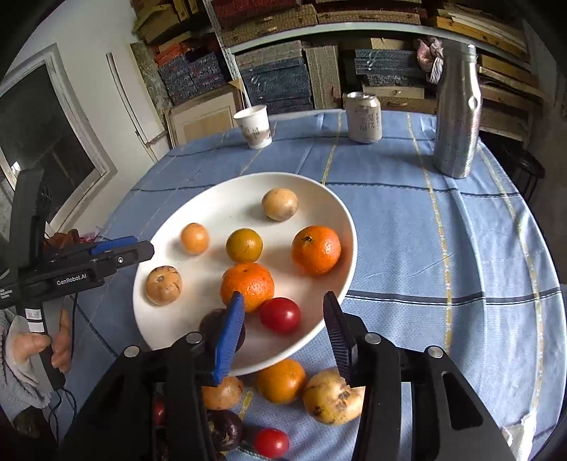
<question>In this picture, how far from the camera is the can at pixel column 364, row 117?
a) 17.2 inches b) 12.3 inches</question>
<answer>b) 12.3 inches</answer>
<question>Check whether the distance from the camera to the paper cup at pixel column 254, row 127 is below 12 inches.
a) Yes b) No</question>
<answer>b) No</answer>
<question>What distance is there between the red tomato at pixel column 280, row 315 and the paper cup at pixel column 254, row 127?
a) 30.7 inches b) 15.0 inches</question>
<answer>b) 15.0 inches</answer>
<question>Do you think the red tomato at pixel column 280, row 315 or the striped fruit at pixel column 163, row 285 is closer to the camera?
a) the striped fruit b) the red tomato</question>
<answer>b) the red tomato</answer>
<question>What's the distance from my viewpoint to the spot at column 432, row 91?
a) 15.1 inches b) 29.7 inches</question>
<answer>b) 29.7 inches</answer>
<question>Quick one: depth of the orange at pixel column 247, row 286?
a) 3.1 inches b) 6.6 inches</question>
<answer>b) 6.6 inches</answer>
